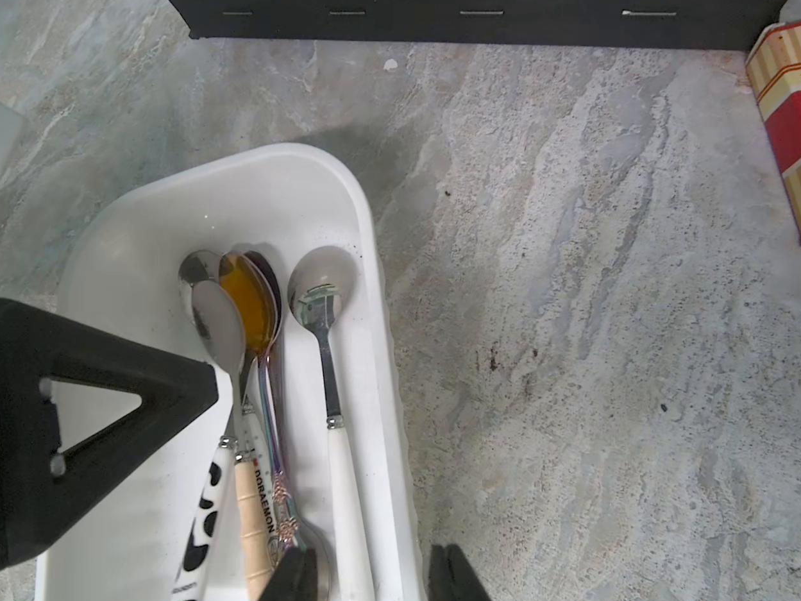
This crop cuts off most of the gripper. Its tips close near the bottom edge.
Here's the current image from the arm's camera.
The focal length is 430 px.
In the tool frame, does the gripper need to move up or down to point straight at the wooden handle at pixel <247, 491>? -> Down.
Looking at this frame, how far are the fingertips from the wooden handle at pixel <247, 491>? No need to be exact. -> 5 in.
